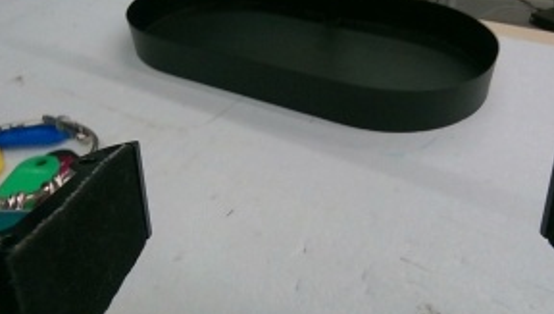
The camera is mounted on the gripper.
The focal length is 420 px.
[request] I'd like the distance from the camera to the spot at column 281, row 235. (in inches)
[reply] 7.8 inches.
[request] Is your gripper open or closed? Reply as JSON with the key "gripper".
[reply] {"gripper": "open"}
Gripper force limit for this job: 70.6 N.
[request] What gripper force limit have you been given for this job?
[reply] 70.6 N
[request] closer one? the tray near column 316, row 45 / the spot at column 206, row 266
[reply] The spot at column 206, row 266.
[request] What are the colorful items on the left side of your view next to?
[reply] They are next to the black gripper finger on the left.
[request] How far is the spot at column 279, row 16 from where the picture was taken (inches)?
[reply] 15.5 inches.
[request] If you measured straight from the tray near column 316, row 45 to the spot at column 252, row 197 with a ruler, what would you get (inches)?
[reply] 7.0 inches.
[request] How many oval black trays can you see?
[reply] One
